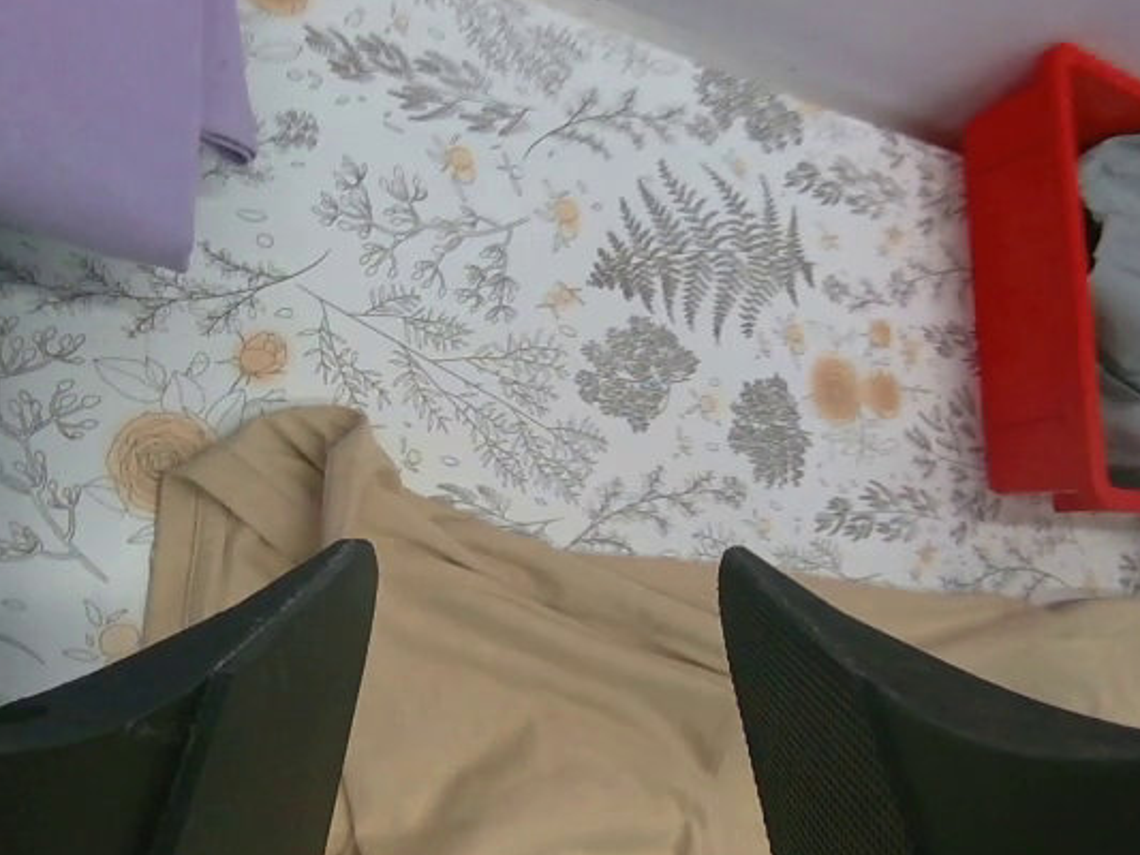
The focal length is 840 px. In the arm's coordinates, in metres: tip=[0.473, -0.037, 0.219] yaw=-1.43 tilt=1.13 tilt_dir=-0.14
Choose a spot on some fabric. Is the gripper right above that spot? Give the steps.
Fabric: pixel (548, 804)
Going straight down, the gripper lands at: (282, 585)
Gap right in the image ≈ 0.119 m
Gap up in the image ≈ -0.093 m
Image right, in the arm's axes = (cos(yaw), sin(yaw)) = (cos(-1.43), sin(-1.43)) = (0.140, -0.990)
Image up, in the arm's axes = (-sin(yaw), cos(yaw)) = (0.990, 0.140)
Move = gap right × image right + gap up × image up = 0.119 × (0.140, -0.990) + (-0.093) × (0.990, 0.140) = (-0.075, -0.131) m
New position = tip + move = (0.473, -0.037) + (-0.075, -0.131) = (0.398, -0.168) m
Distance to move = √((-0.075)² + (-0.131)²) = 0.151 m
Lined up (within 0.02 m)? 0.151 ≥ 0.02, so no
